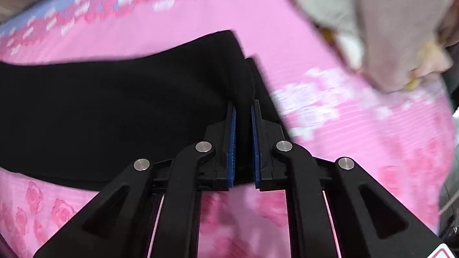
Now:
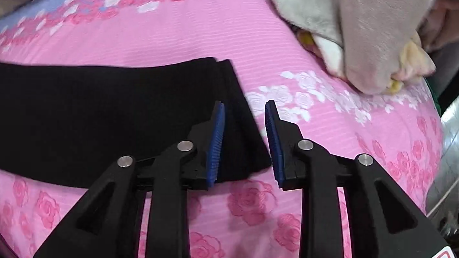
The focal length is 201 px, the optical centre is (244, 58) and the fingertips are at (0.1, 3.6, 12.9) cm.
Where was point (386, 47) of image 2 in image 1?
[406, 44]
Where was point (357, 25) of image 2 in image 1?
[377, 22]
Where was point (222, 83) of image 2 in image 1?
[249, 83]
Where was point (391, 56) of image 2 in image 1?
[410, 53]
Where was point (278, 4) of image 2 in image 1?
out of view
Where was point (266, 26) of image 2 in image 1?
[289, 23]
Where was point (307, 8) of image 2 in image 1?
[328, 3]
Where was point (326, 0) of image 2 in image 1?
out of view
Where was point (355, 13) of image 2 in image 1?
[376, 10]
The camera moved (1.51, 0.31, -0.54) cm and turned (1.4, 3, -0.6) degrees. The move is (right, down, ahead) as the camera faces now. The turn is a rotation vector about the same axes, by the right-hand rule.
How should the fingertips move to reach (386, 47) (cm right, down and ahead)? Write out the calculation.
Same point in image 1: (406, 44)
Lens distortion: too large to triangulate
Depth by eye ≈ 20.4 cm
Right of the camera ≈ 17.6 cm
Down from the camera ≈ -1.5 cm
From the fingertips = (right, down, depth) − fingertips = (17.6, -1.5, 20.4) − (0.1, 3.6, 12.9) = (17.5, -5.1, 7.5) cm
Would the fingertips close on that exact spot? no
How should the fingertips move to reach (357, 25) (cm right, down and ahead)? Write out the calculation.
Same point in image 1: (377, 22)
Lens distortion: too large to triangulate
Depth by eye ≈ 23.5 cm
Right of the camera ≈ 15.0 cm
Down from the camera ≈ -4.4 cm
From the fingertips = (right, down, depth) − fingertips = (15.0, -4.4, 23.5) − (0.1, 3.6, 12.9) = (14.9, -8.0, 10.6) cm
Would the fingertips close on that exact spot? no
